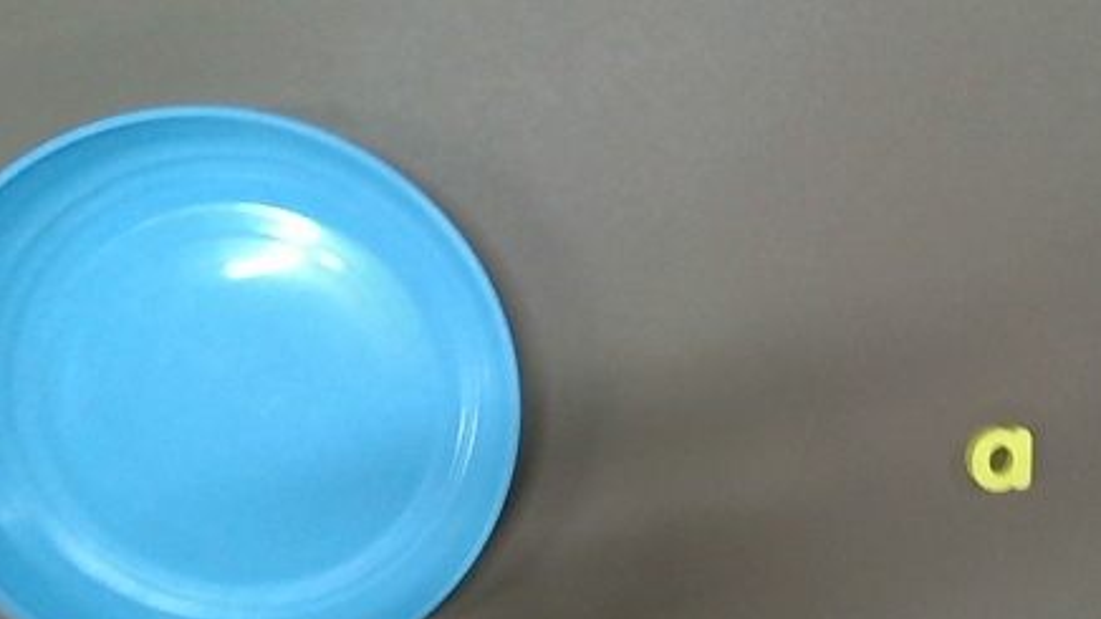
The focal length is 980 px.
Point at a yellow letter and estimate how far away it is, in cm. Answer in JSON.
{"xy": [1001, 448], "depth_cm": 39.0}
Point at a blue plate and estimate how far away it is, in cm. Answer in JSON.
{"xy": [210, 390], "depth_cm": 34.3}
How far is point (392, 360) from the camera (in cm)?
35.0
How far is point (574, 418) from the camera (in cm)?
36.5
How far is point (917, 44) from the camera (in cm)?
36.4
